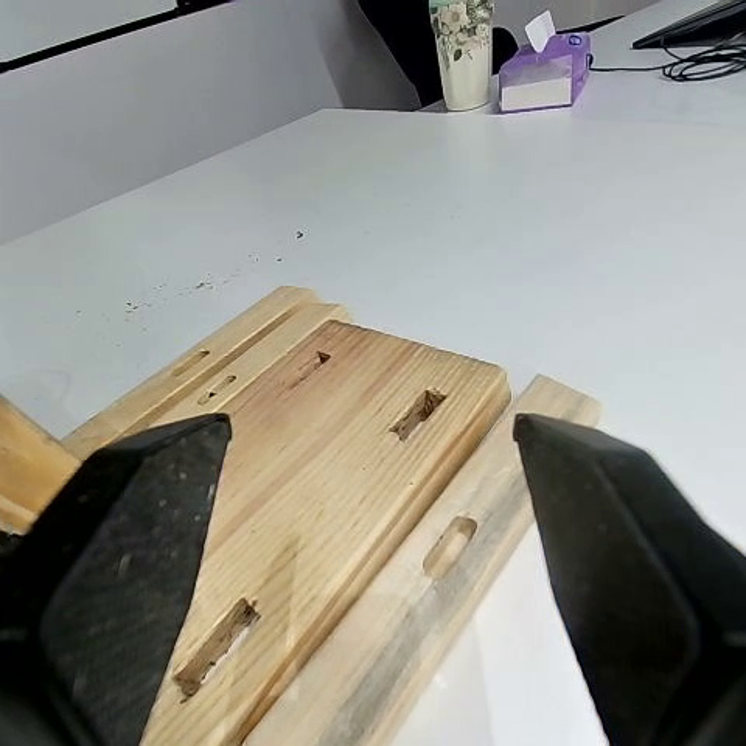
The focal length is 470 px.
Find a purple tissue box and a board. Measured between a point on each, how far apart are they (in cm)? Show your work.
Purple tissue box: pixel (544, 78), depth ≈ 60.1 cm
Board: pixel (358, 687), depth ≈ 14.6 cm
Difference in the image plane ≈ 54.0 cm
Depth difference = 60.1 − 14.6 = 45.5 cm
Total distance = √(difference in the image plane² + depth difference²) = √(54.0² + 45.5²) = 70.6 cm
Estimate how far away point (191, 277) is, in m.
0.477
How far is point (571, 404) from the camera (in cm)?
20.6
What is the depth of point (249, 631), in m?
0.162
